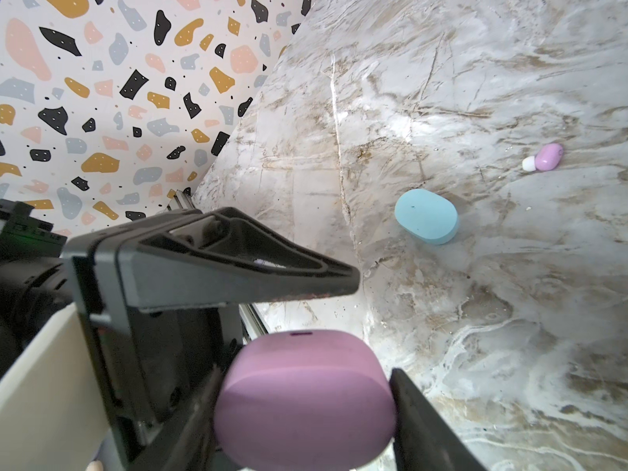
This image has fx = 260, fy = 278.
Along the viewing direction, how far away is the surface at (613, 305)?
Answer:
18.9 cm, roughly.
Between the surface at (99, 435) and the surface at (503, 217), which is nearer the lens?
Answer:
Pretty sure it's the surface at (99, 435).
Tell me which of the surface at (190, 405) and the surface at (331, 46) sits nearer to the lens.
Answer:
The surface at (190, 405) is closer.
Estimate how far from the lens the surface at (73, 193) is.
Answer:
It's 51.2 cm away.
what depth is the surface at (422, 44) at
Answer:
Depth: 34.8 cm.
